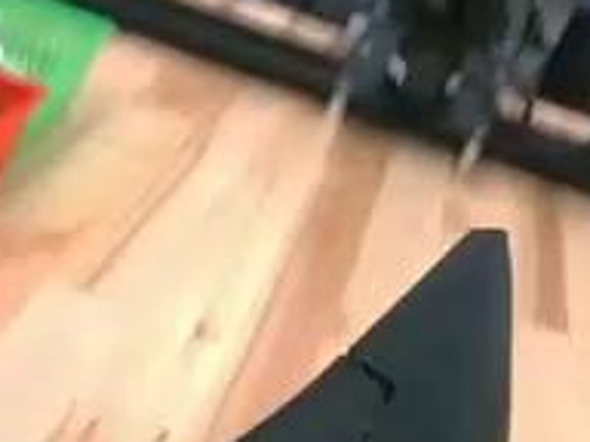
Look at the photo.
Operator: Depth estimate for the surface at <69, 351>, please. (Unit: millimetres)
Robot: 452 mm
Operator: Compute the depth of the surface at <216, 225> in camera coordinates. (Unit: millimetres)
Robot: 575 mm
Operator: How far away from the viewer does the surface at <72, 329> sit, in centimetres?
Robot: 46.5 cm
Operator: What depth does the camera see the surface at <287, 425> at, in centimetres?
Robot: 6.7 cm
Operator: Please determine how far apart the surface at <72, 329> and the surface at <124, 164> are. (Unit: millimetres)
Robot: 163 mm
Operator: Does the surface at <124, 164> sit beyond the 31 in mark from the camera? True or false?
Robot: false
